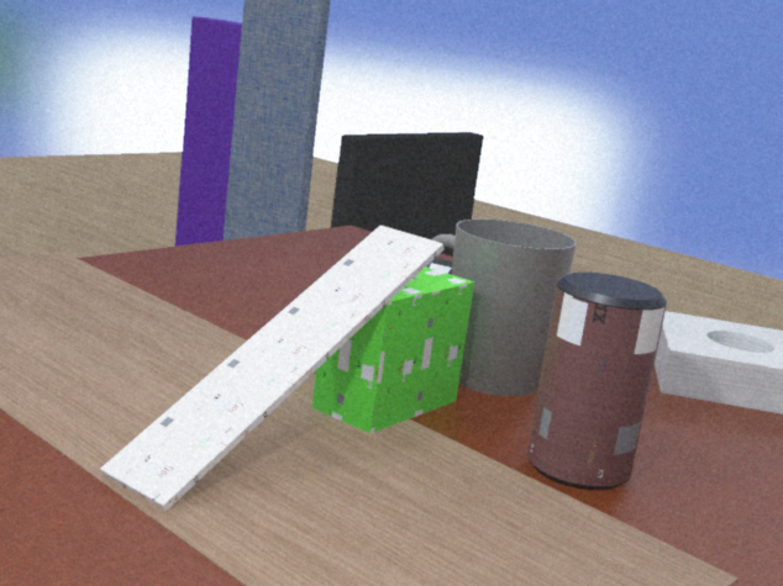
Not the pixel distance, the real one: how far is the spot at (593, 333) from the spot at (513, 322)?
about 14.9 cm

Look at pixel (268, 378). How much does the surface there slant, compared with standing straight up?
about 62°

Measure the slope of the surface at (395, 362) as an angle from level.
about 90°

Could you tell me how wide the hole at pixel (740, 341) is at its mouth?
about 5.5 cm

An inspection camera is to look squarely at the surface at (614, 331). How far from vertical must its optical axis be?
about 90°

